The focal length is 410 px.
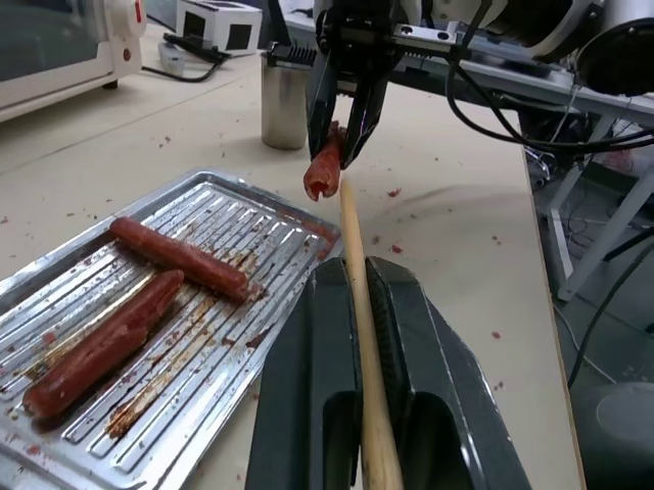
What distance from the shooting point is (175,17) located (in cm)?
72.1

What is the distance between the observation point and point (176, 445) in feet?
0.527

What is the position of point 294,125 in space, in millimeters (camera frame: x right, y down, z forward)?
(-29, -123, 408)

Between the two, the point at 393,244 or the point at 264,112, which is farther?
the point at 264,112

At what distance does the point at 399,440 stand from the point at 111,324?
16.3 cm

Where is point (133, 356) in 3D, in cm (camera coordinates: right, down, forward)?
(-9.0, 5.3, 19.1)

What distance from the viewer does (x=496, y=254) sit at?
32.0 centimetres

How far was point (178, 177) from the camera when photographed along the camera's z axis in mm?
317

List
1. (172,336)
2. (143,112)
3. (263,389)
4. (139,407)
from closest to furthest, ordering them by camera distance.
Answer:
(263,389) → (139,407) → (172,336) → (143,112)

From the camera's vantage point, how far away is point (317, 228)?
301 millimetres

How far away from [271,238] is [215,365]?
11.0 cm

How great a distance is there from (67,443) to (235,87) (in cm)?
49.9

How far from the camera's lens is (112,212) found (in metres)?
0.289

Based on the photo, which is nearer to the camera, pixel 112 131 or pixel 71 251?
pixel 71 251

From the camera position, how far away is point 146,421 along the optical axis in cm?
16.7

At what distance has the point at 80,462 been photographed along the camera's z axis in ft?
0.490

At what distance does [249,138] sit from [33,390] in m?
0.327

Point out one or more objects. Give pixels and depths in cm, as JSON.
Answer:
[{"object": "metal cup", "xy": [285, 103], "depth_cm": 39.5}]
